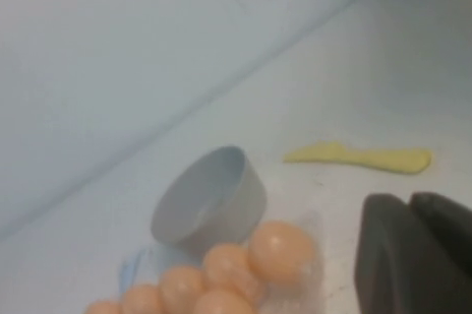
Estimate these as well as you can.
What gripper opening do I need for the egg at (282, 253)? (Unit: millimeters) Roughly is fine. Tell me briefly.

46mm or so.

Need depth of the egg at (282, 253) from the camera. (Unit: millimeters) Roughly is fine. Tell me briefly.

444mm.

